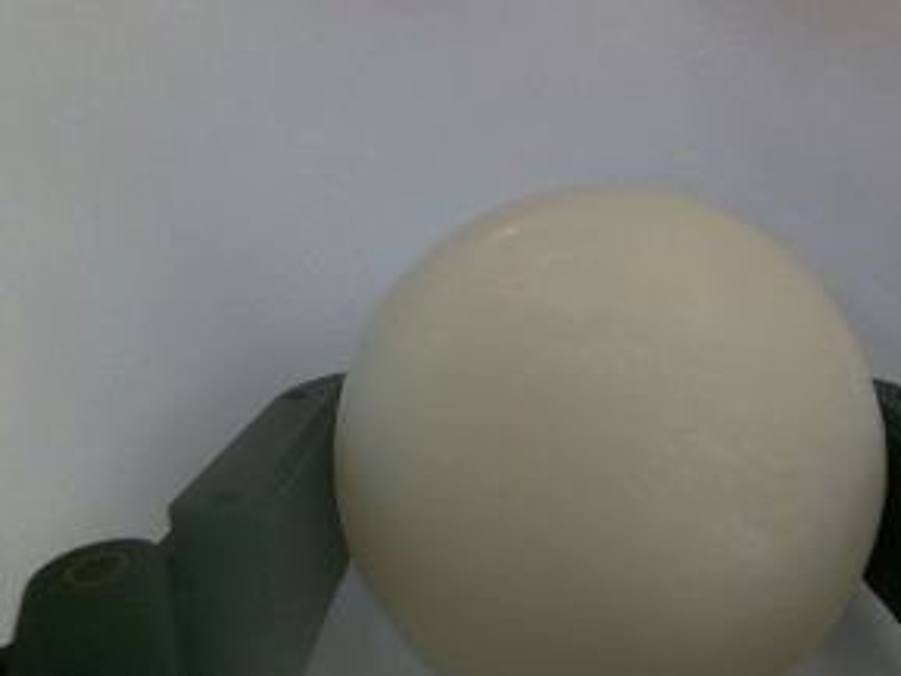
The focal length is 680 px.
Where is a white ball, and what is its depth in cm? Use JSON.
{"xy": [612, 443], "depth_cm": 6.8}
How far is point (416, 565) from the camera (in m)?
0.072
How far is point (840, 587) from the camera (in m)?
0.073
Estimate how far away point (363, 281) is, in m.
0.118
